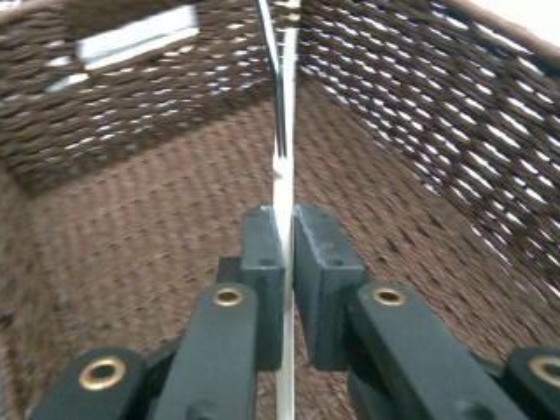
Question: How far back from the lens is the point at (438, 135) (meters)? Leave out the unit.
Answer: 0.254

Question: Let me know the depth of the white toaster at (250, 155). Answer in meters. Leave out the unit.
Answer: Not in frame

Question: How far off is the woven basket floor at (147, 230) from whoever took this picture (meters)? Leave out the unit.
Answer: 0.249

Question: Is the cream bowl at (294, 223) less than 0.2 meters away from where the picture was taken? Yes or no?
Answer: No cream bowl in view

